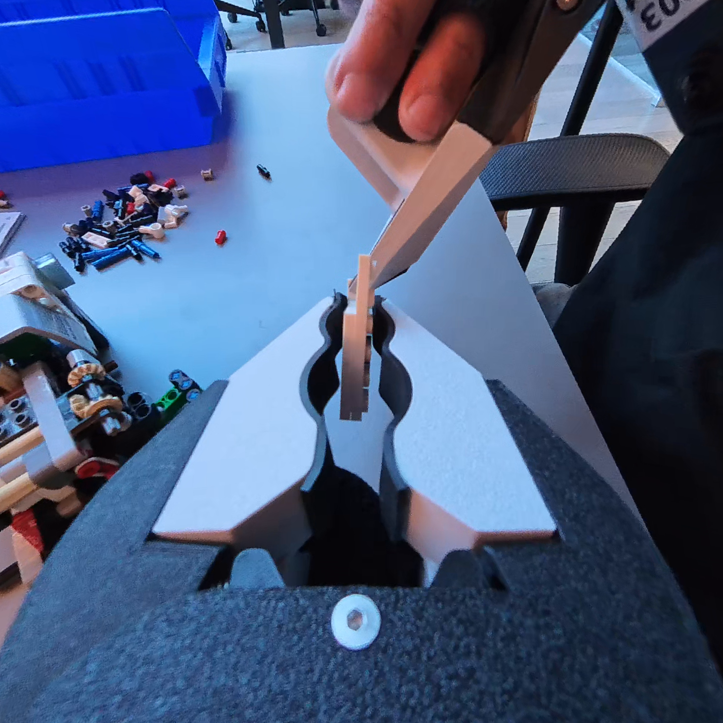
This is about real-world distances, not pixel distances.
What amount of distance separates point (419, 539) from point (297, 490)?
2.4cm

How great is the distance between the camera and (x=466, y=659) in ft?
0.158

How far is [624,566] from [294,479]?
5.4 centimetres

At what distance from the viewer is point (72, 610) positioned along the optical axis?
0.183ft

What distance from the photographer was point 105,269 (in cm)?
27.0

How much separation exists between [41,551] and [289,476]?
0.490ft

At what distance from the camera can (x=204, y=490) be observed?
2.81 inches

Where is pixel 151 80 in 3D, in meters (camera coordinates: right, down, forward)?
(-0.167, -0.223, 0.306)

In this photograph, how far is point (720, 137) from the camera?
0.204 m

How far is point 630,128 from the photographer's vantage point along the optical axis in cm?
178.0

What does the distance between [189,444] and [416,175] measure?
104 mm

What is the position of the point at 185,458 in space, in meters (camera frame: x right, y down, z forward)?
(-0.034, 0.018, 0.077)

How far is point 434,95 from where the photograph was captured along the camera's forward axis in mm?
112

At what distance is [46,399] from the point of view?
6.12 inches

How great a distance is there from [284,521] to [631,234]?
1.043 ft

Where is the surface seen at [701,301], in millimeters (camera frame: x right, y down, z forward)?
(183, -33, 214)

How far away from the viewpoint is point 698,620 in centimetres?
20.1
